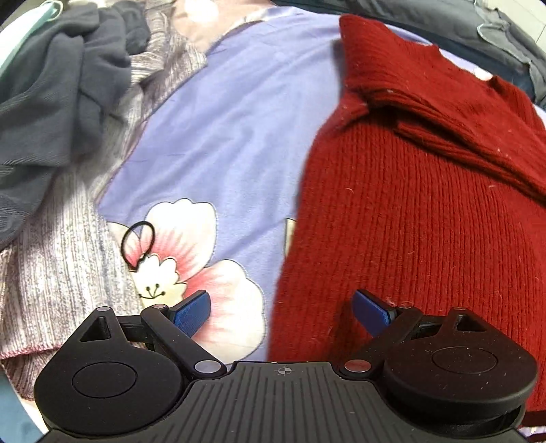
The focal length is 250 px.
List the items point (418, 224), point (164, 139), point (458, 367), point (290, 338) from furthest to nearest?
point (164, 139) → point (418, 224) → point (290, 338) → point (458, 367)

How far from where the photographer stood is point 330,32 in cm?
30.1

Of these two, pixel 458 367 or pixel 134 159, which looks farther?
pixel 134 159

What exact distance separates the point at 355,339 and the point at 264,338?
61 millimetres

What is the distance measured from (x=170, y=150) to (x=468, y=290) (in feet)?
0.964

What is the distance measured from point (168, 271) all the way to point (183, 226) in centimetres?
3.8

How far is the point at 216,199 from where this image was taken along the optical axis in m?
0.204

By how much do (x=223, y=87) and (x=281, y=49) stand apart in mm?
106

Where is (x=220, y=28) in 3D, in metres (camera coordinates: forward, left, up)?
(0.294, 0.094, 0.311)

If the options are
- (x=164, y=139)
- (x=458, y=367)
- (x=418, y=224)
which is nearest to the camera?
(x=458, y=367)

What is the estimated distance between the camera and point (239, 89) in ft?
0.826

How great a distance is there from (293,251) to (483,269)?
0.563 ft

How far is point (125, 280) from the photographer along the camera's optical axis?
0.164 meters

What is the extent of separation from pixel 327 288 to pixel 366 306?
0.049 metres

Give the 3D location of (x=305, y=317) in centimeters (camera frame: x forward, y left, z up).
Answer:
(16.4, -1.6, -5.8)

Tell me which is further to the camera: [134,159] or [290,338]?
[134,159]

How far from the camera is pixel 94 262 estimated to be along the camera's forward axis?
0.161 m

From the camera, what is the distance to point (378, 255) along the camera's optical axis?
17.9 cm

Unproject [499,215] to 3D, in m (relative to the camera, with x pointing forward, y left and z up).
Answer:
(0.189, -0.221, 0.016)

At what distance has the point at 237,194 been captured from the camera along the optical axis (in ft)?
0.676

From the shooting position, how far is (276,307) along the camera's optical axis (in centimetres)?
16.9

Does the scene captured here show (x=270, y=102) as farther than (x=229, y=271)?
Yes

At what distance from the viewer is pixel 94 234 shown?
0.552ft
